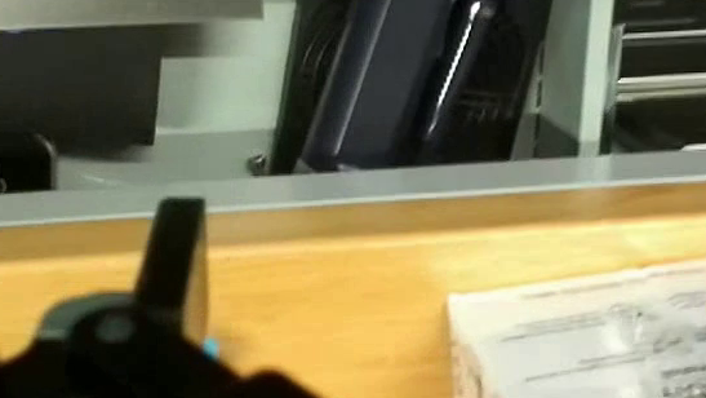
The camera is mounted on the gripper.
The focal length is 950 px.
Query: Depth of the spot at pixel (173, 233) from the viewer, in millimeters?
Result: 140
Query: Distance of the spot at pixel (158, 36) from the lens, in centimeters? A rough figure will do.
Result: 46
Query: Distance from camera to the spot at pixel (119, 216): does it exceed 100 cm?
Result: No
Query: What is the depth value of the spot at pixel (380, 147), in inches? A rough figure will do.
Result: 18
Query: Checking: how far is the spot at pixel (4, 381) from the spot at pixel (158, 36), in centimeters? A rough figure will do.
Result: 37
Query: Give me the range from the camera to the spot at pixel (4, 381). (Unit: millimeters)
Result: 107
